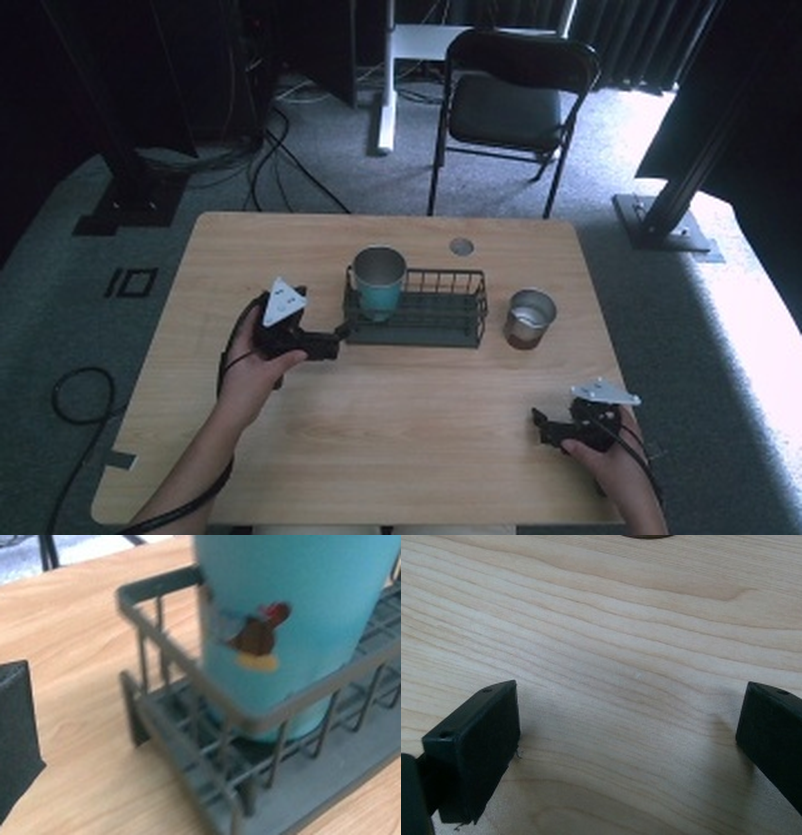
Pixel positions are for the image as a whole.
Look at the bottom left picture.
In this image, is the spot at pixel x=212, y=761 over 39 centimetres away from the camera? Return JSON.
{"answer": false}
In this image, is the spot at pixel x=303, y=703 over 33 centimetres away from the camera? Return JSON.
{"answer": false}
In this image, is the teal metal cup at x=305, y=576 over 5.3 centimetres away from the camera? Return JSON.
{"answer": true}
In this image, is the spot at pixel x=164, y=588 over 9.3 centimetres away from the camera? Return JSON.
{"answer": true}
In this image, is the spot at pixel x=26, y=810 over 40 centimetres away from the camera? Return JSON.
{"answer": false}
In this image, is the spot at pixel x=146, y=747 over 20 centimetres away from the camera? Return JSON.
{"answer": true}
